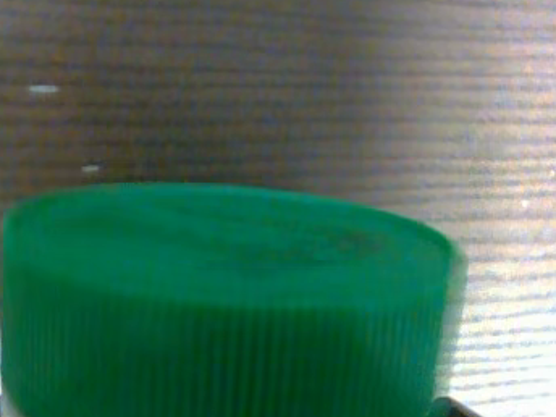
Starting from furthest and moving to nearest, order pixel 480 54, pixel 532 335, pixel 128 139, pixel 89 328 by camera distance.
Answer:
pixel 532 335
pixel 480 54
pixel 128 139
pixel 89 328

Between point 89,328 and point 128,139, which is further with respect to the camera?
point 128,139

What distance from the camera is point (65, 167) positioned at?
10.1cm

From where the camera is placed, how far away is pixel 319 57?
0.373ft

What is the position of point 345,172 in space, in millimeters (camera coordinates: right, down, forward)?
(14, -8, 121)

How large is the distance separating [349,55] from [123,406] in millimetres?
83

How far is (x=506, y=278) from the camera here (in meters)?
0.141

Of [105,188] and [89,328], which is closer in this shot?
[89,328]

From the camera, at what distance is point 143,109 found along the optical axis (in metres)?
0.104

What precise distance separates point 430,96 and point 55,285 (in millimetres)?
90

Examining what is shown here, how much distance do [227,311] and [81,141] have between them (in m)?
0.048

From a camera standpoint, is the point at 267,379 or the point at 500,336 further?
the point at 500,336

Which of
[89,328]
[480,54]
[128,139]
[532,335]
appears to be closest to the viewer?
[89,328]

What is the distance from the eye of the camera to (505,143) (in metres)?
0.133

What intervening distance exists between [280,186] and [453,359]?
0.068m

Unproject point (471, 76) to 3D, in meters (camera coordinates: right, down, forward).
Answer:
(0.043, -0.029, 0.126)

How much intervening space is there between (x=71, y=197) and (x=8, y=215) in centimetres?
1.3

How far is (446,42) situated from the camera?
0.122 meters

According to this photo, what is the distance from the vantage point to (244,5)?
107mm

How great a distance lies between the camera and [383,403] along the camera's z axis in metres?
0.090

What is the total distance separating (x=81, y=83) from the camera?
0.100 meters

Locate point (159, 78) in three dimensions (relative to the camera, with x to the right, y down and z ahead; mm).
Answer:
(-24, -26, 104)

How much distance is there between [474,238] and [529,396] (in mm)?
54
